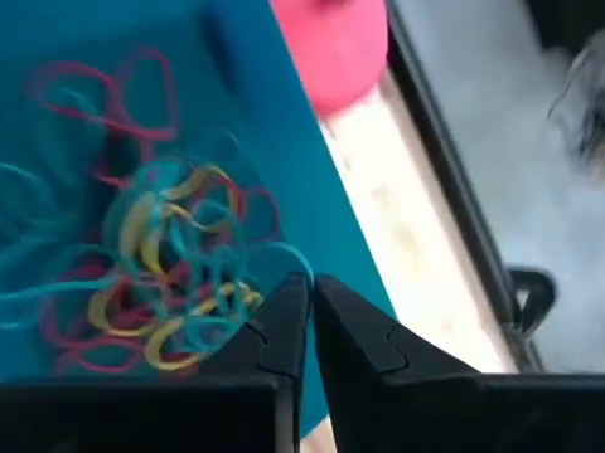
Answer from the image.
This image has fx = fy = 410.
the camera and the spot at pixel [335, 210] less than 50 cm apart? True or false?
True.

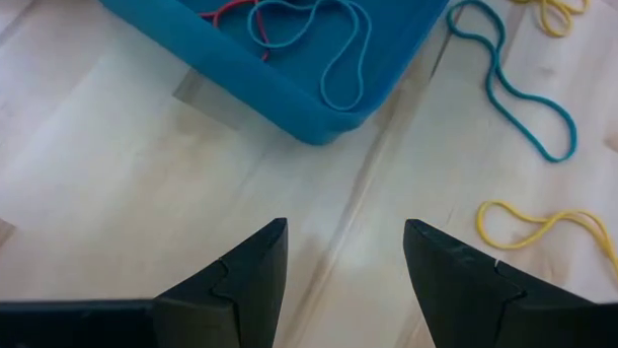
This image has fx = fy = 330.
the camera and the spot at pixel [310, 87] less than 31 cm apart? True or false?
True.

